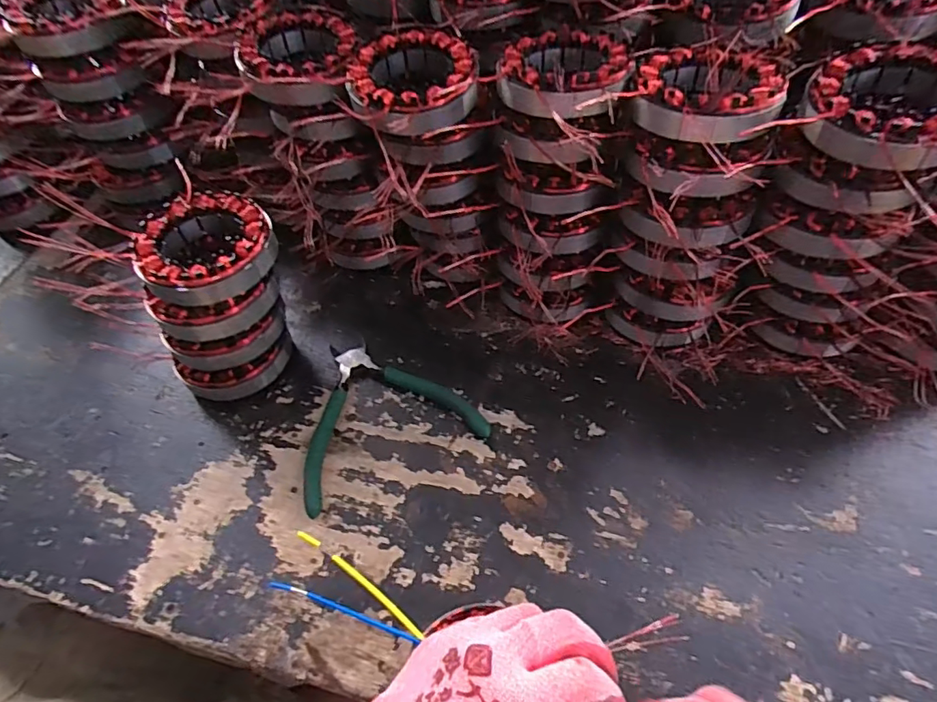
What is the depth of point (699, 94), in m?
0.307
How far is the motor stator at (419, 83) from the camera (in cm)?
36.0
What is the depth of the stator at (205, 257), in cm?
36.2
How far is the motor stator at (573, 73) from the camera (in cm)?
34.0
